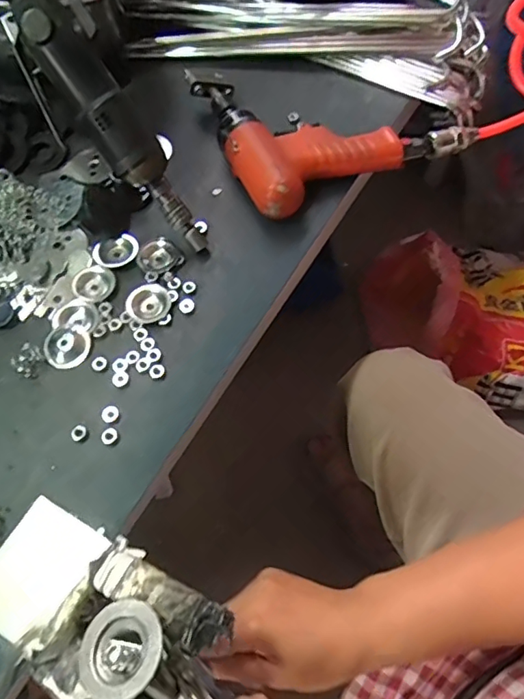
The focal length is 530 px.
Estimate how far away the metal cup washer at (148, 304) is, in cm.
40.4
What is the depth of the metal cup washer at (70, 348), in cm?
39.0
